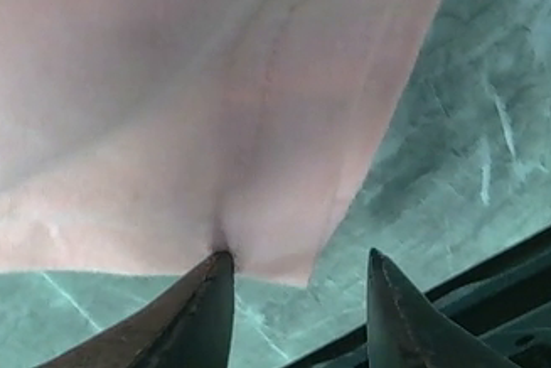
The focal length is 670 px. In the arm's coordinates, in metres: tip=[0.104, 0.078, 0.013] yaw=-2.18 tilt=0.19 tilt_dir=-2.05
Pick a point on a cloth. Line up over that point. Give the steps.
Cloth: pixel (93, 27)
Going straight down, the gripper lands at: (293, 247)
Gap right in the picture ~ -0.029 m
Gap up in the picture ~ 0.064 m
Picture right, in the arm's axes = (cos(yaw), sin(yaw)) = (cos(-2.18), sin(-2.18)) = (-0.572, -0.820)
Picture up, in the arm's axes = (-sin(yaw), cos(yaw)) = (0.820, -0.572)
Move = gap right * picture right + gap up * picture up = -0.029 * (-0.572, -0.820) + 0.064 * (0.820, -0.572) = (0.069, -0.013) m
New position = tip + move = (0.104, 0.078) + (0.069, -0.013) = (0.173, 0.065) m
Length of the move = sqrt(0.069**2 + (-0.013)**2) = 0.070 m
Lined up to begin with (within 0.02 m)? 0.070 >= 0.02, so no
